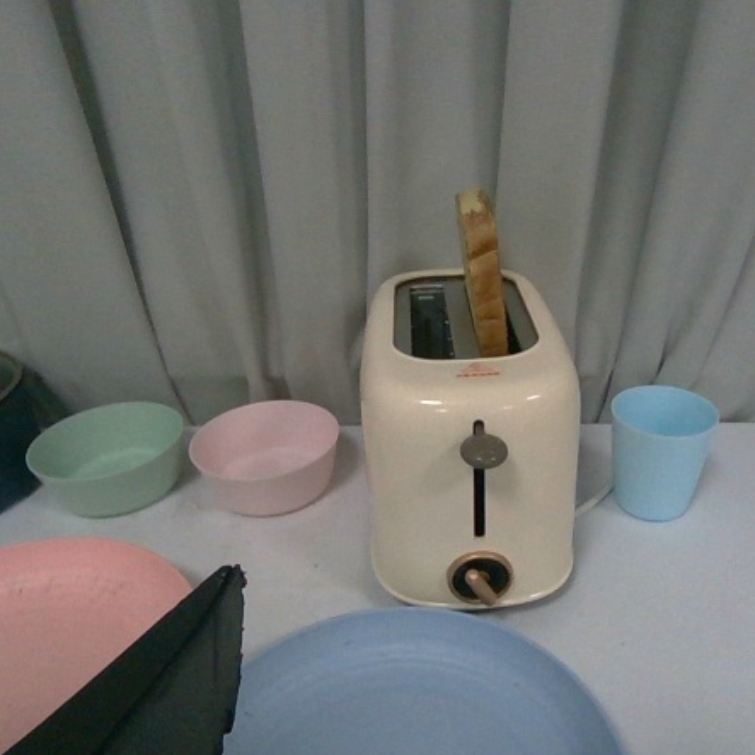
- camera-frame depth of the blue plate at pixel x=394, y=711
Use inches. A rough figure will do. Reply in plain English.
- I'd estimate 15 in.
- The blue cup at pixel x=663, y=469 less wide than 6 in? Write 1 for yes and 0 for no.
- 1
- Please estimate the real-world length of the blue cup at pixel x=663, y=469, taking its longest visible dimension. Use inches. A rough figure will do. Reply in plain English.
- Maybe 4 in.
